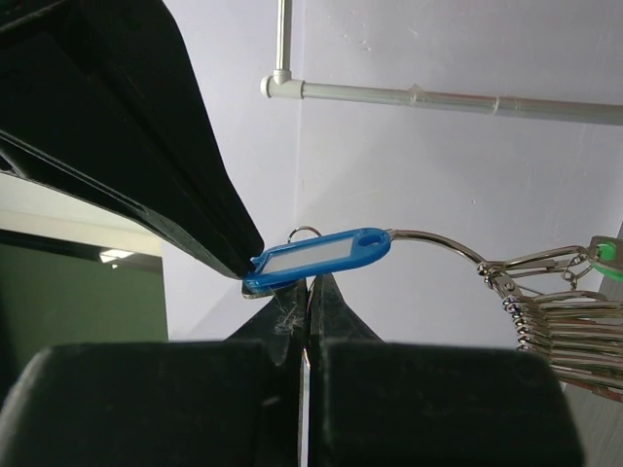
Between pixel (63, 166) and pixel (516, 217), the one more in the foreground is pixel (63, 166).
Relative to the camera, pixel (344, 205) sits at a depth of 79 cm.
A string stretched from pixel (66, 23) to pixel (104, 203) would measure 5 cm.
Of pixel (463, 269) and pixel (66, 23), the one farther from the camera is pixel (463, 269).
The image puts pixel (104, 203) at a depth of 12 cm.
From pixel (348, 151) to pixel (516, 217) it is 34 cm.
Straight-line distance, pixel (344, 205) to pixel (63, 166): 71 cm.
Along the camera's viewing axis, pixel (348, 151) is 75 cm out.
